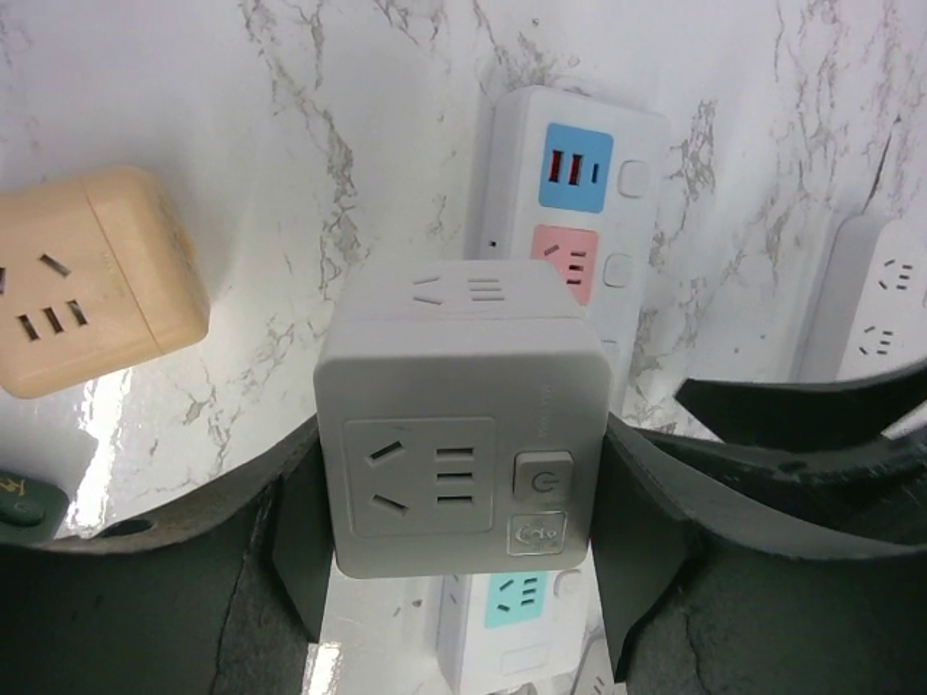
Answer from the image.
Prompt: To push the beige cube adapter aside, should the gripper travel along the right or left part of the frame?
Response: Left

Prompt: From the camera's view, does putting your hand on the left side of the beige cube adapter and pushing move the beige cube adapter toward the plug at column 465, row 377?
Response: Yes

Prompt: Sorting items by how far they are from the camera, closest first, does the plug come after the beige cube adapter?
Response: No

